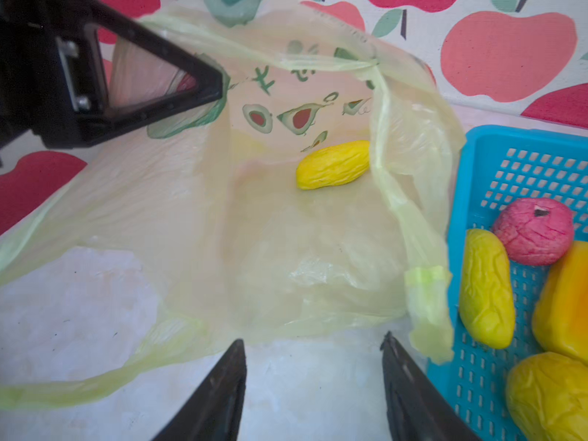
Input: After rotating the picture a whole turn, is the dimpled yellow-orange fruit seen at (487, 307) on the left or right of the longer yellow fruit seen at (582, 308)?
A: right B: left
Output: B
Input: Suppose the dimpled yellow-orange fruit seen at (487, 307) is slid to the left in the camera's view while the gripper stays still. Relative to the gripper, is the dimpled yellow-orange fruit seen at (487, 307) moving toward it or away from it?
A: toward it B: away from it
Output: A
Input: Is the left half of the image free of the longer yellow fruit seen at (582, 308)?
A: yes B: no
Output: A
